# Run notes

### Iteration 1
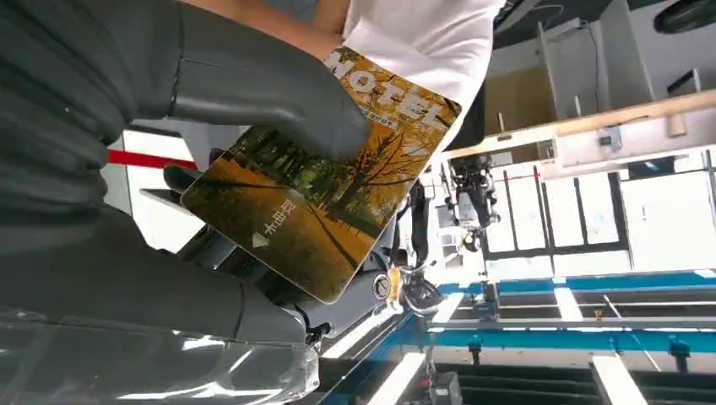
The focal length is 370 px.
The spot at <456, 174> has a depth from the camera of 4.24 m.

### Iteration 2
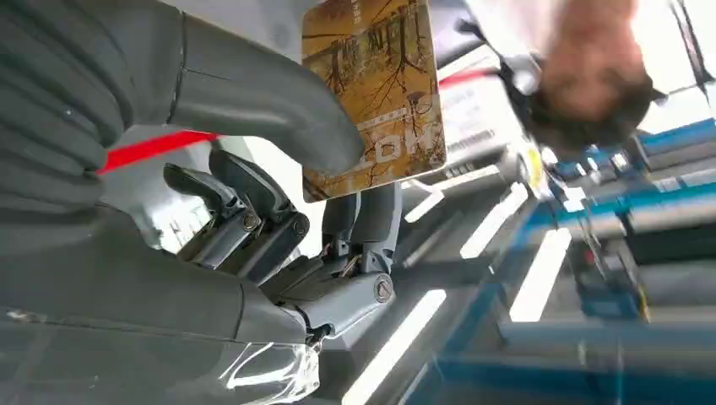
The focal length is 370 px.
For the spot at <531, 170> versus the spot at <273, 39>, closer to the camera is the spot at <273, 39>.
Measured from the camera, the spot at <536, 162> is 1.95 m away.
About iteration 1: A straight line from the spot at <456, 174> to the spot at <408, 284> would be 2.48 m long.
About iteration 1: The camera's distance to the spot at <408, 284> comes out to 2.05 m.
